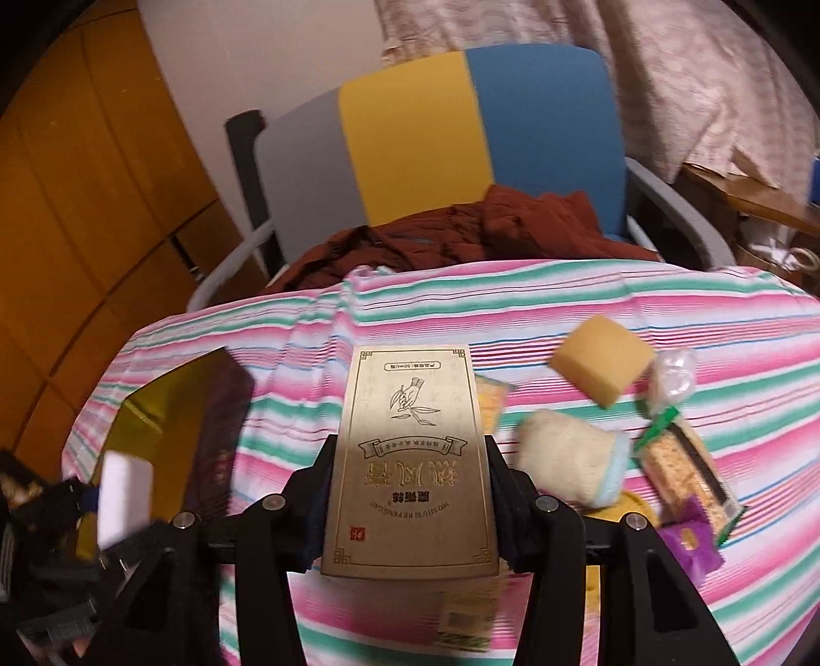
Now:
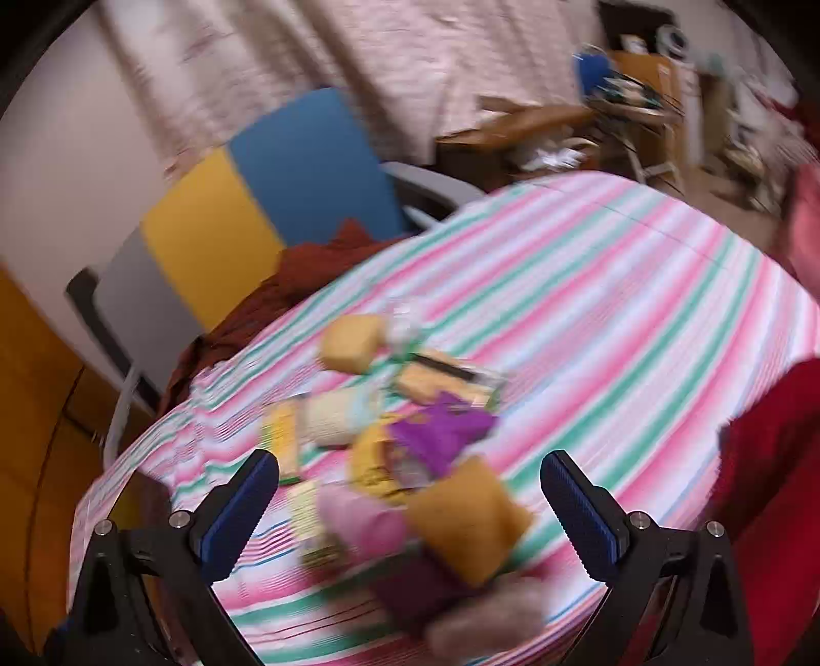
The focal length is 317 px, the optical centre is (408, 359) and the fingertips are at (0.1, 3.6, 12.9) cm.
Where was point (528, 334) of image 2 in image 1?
[762, 465]
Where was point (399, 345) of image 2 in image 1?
[663, 401]
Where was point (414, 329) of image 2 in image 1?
[686, 393]
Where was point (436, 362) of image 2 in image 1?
[695, 452]
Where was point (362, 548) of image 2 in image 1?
out of view
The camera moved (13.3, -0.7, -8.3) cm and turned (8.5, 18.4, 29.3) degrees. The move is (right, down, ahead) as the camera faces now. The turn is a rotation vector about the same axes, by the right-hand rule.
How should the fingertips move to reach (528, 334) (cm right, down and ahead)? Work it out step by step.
In image 1: (762, 465)
Lens distortion: too large to triangulate
Depth ≈ 28.1 cm
Right of the camera ≈ 11.2 cm
Down from the camera ≈ -2.3 cm
Offset = (right, down, depth) - fingertips = (11.2, -2.3, 28.1) - (0.1, 3.6, 12.9) = (11.1, -5.9, 15.2) cm
Between the fingers? no
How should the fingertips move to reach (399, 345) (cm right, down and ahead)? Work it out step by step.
In image 1: (663, 401)
Lens distortion: too large to triangulate
Depth ≈ 30.8 cm
Right of the camera = (x - centre x) * depth / focal length = (399 - 408) * 30.8 / 317 = -0.9 cm
Down from the camera = (y - centre y) * depth / focal length = (345 - 359) * 30.8 / 317 = -1.4 cm
Offset = (right, down, depth) - fingertips = (-0.9, -1.4, 30.8) - (0.1, 3.6, 12.9) = (-1.0, -5.0, 17.9) cm
Between the fingers? no
